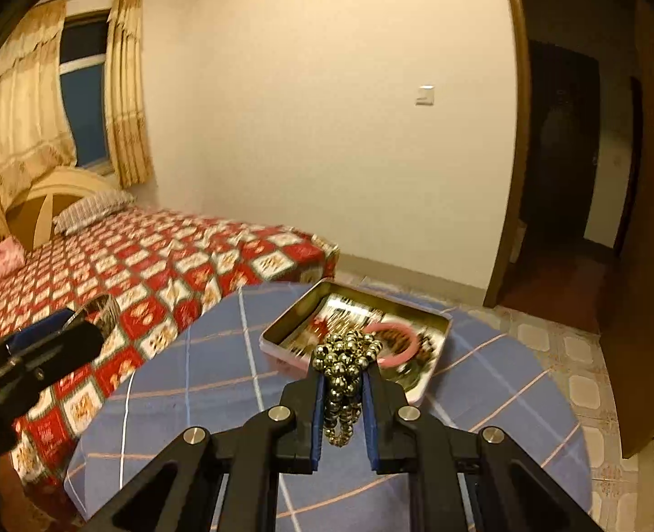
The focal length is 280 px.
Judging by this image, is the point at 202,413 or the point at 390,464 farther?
the point at 202,413

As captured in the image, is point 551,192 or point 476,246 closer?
point 476,246

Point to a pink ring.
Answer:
[403,344]

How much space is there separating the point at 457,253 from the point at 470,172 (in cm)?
42.5

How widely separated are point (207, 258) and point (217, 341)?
0.969 ft

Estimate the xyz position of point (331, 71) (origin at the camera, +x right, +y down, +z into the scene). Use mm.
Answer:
(9, -1046, 1232)

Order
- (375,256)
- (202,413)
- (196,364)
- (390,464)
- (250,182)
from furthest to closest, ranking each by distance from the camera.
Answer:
(250,182) → (375,256) → (196,364) → (202,413) → (390,464)

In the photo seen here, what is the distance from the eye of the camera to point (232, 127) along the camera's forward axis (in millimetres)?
1716

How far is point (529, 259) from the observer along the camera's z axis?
1.821 metres

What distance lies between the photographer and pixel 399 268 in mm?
1539

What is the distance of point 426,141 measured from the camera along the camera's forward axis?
46.04 inches

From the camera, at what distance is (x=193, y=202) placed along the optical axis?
2260mm

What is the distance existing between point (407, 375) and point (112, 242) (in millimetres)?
1173

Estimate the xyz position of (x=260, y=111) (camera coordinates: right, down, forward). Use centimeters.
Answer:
(-43.3, -99.0, 155.3)

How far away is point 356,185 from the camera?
1.462 m

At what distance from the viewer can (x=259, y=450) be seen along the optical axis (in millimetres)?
58

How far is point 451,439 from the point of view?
63mm

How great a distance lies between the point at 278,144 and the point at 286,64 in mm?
522

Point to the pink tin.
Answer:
[429, 367]

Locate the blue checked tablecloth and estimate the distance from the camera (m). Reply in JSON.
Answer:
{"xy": [211, 383], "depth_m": 0.307}
